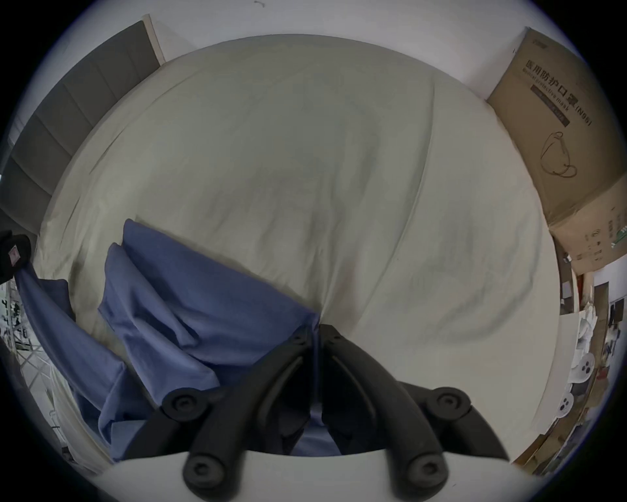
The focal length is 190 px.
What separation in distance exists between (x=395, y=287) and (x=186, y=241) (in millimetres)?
158

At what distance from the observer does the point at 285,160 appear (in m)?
0.146

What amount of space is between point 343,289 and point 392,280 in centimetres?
3.6

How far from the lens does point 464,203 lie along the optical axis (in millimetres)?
146

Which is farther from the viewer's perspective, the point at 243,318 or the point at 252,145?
the point at 252,145

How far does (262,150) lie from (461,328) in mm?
233

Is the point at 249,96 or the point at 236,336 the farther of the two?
the point at 249,96

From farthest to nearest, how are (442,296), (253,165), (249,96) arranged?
(249,96) → (253,165) → (442,296)

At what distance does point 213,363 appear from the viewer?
0.099 meters

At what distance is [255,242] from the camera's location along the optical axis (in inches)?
4.89

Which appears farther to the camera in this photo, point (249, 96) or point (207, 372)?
point (249, 96)

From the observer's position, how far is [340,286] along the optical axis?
4.67 inches

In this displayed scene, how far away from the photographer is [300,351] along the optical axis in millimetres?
80

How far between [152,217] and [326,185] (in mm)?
160

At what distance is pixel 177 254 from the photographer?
11.5 centimetres

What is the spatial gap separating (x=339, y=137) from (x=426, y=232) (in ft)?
0.389

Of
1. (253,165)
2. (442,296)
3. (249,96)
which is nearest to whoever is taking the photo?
(442,296)

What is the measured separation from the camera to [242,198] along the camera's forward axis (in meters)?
0.133

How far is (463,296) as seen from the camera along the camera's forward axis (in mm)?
120

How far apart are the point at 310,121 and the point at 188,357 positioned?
9.23 inches

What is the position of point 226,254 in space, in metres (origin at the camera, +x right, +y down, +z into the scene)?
(-0.060, 0.002, 0.121)

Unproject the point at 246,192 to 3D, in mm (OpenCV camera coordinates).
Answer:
(-52, -46, 135)

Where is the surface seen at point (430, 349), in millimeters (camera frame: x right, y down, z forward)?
(87, 73, 108)
